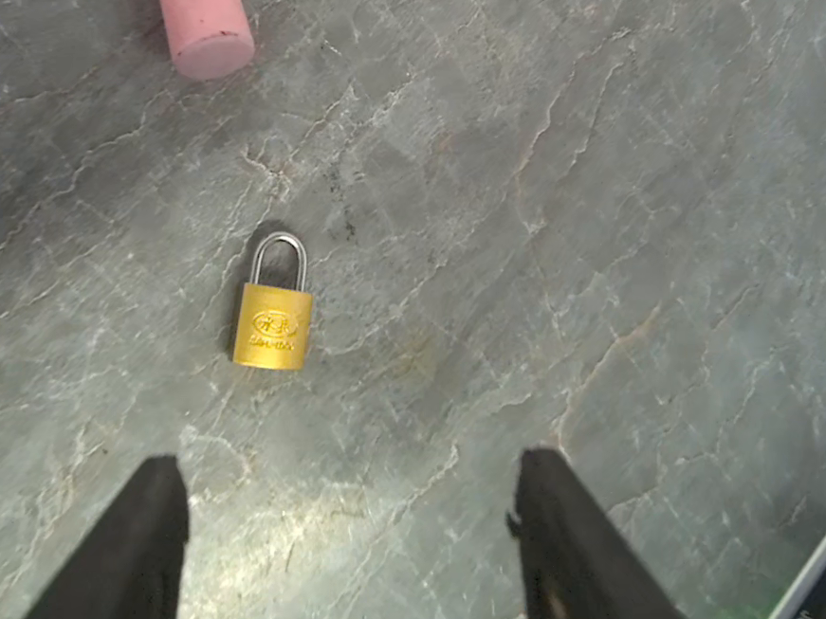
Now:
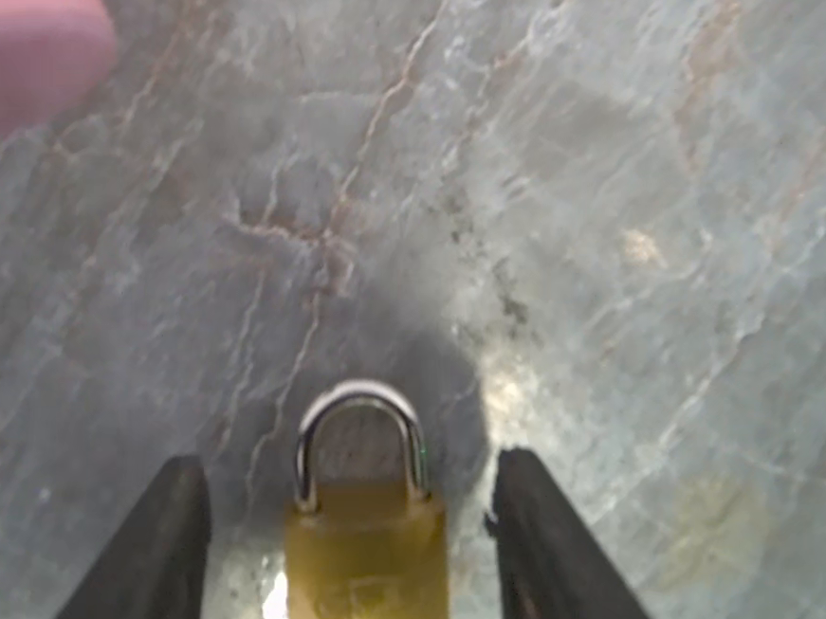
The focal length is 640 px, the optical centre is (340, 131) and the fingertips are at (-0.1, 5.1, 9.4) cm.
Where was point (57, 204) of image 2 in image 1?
[172, 126]
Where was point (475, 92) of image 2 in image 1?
[349, 133]
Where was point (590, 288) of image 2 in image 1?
[381, 228]
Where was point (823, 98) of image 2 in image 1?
[478, 176]
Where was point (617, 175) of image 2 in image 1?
[398, 184]
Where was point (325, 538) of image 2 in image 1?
[261, 291]
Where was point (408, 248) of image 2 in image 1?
[312, 189]
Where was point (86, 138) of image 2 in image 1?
[191, 102]
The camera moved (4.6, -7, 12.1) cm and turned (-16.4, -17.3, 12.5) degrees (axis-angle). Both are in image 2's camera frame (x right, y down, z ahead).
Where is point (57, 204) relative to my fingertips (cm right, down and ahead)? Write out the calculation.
In image 1: (172, 126)
Lens distortion: small
Without the rotation = (172, 126) rotated by (16.4, 17.3, -12.5) degrees = (349, -43)
Disparity in x = 349 - 57 = 292 px
Pixels from centre = 349 - 340 = 9 px
Depth = (focal length * move right - pixels from centre * move ahead) / disparity = (640 * 4.6 - 9 * 12.1) / 292 = (2944 - 108.9) / 292 = 2835.1 / 292 = 9.7 cm
Right of the camera = (x - centre x) * depth / focal length = (57 - 340) * 9.7 / 640 = -4.3 cm
Down from the camera = (y - centre y) * depth / focal length = (204 - 131) * 9.7 / 640 = 1.1 cm
From the fingertips = (right, down, depth) - fingertips = (-4.3, 1.1, 9.7) - (-0.1, 5.1, 9.4) = (-4.2, -4.0, 0.3) cm
Is that point where the fingertips would close? no
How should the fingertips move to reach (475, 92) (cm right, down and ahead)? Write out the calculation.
In image 1: (349, 133)
Lens distortion: small
Without the rotation = (349, 133) rotated by (16.4, 17.3, -12.5) degrees = (533, -85)
Disparity in y = -85 - 92 = -177 px
Pixels from centre = -85 - 131 = -216 px
Depth = (focal length * move down - pixels from centre * move ahead) / disparity = (640 * (-7) - (-216) * 12.1) / (-177) = (-4480 - (-2613.6)) / (-177) = -1866.4 / (-177) = 10.5 cm
Right of the camera = (x - centre x) * depth / focal length = (475 - 340) * 10.5 / 640 = 2.2 cm
Down from the camera = (y - centre y) * depth / focal length = (92 - 131) * 10.5 / 640 = -0.6 cm
From the fingertips = (right, down, depth) - fingertips = (2.2, -0.6, 10.5) - (-0.1, 5.1, 9.4) = (2.3, -5.7, 1.1) cm
Is that point where the fingertips would close? no
